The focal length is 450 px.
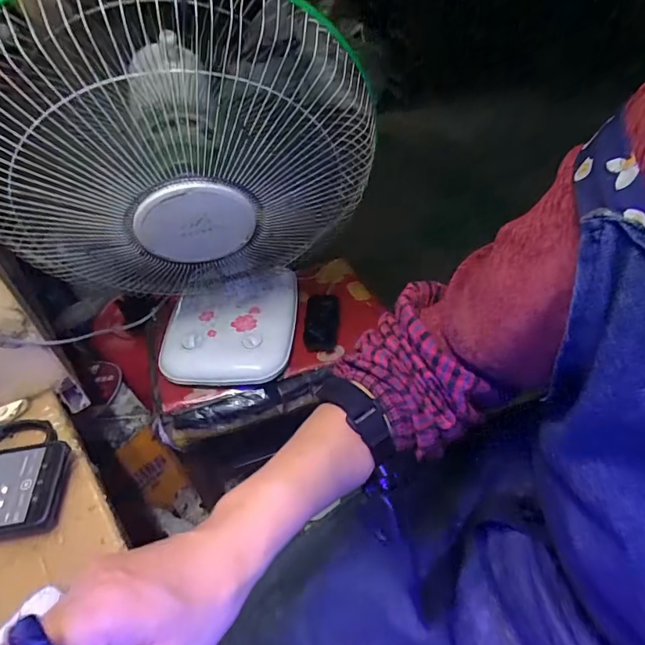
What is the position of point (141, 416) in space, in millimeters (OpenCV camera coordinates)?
(-351, 181, 864)

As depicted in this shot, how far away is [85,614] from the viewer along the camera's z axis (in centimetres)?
18.9

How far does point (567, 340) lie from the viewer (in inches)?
8.52

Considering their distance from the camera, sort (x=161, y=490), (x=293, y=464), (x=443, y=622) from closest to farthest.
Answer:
(x=293, y=464), (x=443, y=622), (x=161, y=490)

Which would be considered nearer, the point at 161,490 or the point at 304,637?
the point at 304,637

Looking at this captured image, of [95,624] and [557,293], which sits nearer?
[95,624]

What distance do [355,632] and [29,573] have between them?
286 mm

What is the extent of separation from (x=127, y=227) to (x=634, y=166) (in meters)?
0.413

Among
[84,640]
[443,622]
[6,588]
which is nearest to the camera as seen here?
[84,640]

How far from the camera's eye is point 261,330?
69.7cm

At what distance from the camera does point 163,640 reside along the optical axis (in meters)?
0.201

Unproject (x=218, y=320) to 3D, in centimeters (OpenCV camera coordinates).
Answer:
(-16.7, -0.3, 71.9)

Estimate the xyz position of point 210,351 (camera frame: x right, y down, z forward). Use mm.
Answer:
(-167, 43, 666)

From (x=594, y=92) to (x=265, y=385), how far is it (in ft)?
2.071

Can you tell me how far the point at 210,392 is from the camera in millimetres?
673

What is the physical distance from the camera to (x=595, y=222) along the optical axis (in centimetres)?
19.8

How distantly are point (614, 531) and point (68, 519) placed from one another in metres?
0.393

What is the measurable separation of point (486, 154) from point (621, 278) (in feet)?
1.695

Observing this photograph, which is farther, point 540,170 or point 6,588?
point 540,170

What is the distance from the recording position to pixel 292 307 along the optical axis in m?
0.752

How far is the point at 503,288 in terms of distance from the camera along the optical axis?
0.878 ft

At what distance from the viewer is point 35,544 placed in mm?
361

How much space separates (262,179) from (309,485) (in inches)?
12.05
